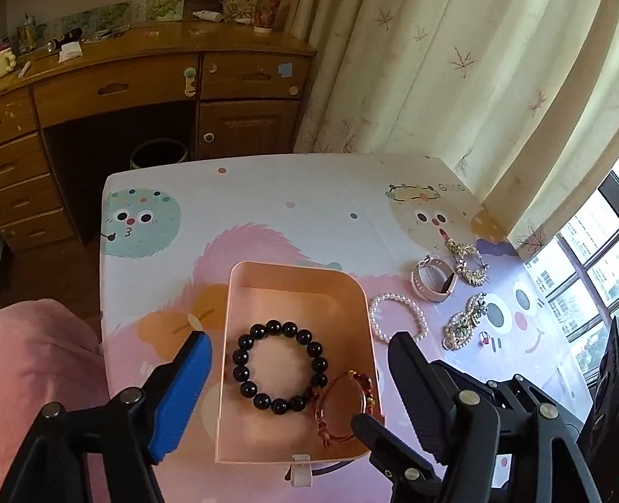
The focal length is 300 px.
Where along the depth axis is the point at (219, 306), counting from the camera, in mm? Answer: 286 mm
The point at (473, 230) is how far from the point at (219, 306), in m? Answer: 0.449 m
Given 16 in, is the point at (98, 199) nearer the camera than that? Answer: no
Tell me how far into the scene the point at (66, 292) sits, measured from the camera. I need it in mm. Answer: 793 mm
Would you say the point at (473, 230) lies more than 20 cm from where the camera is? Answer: yes
